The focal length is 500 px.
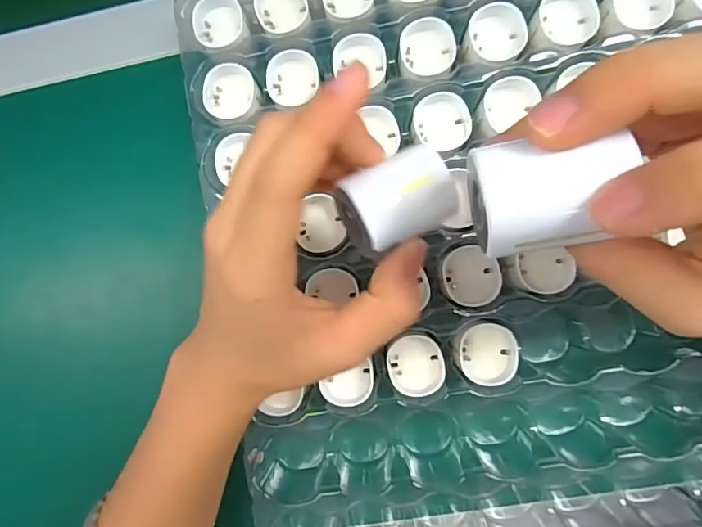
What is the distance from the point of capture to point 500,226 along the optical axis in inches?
5.15

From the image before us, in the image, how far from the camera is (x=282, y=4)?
277 millimetres

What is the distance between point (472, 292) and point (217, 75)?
0.18 m

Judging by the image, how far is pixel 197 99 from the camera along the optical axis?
26.7cm

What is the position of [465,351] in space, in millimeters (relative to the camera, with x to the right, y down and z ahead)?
(60, 46, 270)

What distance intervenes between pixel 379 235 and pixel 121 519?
19.5 cm

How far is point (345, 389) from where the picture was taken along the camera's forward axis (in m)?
0.27

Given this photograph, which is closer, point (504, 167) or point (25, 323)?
point (504, 167)

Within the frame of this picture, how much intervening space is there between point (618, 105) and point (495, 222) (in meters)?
0.04

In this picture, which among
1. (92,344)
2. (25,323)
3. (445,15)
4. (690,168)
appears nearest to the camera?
(690,168)

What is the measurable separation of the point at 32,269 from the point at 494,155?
0.47 metres

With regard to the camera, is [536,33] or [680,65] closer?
[680,65]

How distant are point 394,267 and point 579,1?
18.9 cm

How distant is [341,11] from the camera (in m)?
0.28

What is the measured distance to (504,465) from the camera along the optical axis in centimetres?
28.9

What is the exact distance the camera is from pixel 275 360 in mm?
189

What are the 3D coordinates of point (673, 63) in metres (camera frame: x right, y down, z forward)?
(0.067, -0.042, 0.107)

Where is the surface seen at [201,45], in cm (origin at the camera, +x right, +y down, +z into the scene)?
(-8.4, -12.3, 27.2)

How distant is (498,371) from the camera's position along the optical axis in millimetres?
268

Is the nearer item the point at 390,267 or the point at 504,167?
the point at 504,167

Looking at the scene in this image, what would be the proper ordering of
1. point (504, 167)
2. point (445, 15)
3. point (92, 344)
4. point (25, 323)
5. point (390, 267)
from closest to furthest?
point (504, 167), point (390, 267), point (445, 15), point (25, 323), point (92, 344)

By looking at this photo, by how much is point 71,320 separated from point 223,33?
350 millimetres

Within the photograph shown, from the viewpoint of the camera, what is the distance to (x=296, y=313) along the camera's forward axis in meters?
0.18
